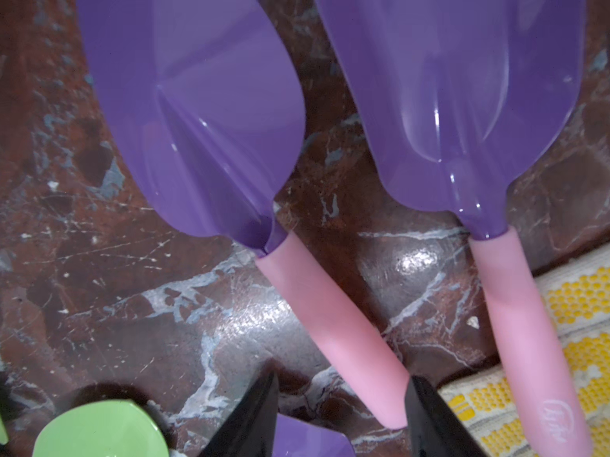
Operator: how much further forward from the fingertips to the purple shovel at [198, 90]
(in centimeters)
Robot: 2.5 centimeters.
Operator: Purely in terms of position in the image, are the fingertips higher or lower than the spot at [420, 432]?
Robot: Higher.
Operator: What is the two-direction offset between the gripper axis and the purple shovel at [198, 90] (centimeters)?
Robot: Left 4.3 centimeters, then up 8.9 centimeters.
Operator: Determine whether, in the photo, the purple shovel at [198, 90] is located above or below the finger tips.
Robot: Above.
